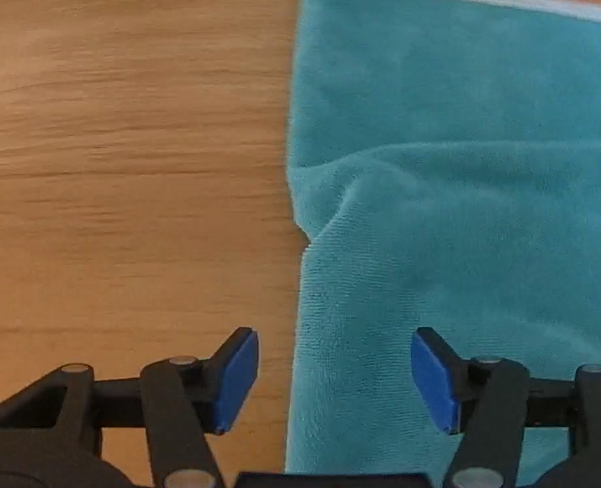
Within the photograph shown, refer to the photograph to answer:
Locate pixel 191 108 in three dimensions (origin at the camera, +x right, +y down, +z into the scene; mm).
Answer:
(-63, -76, 268)

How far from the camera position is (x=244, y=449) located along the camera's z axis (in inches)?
8.32

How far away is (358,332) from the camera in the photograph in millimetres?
212

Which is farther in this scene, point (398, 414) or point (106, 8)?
point (106, 8)

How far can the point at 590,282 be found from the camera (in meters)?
0.229

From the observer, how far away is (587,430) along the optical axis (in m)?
0.067

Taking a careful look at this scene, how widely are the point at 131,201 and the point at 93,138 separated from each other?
51 millimetres

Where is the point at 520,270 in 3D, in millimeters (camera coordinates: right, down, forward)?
(109, 15, 229)

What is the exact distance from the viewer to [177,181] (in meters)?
0.254

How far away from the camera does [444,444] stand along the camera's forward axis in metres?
0.200

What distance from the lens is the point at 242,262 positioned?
240 millimetres

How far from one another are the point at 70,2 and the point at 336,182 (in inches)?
9.64

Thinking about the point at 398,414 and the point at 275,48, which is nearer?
the point at 398,414

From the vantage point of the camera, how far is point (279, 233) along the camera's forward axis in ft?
0.797

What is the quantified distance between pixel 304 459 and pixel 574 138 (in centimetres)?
22.9

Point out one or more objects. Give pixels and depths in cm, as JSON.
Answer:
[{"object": "wooden tabletop", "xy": [40, 163], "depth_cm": 26.0}]

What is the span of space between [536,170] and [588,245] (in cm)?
5.1
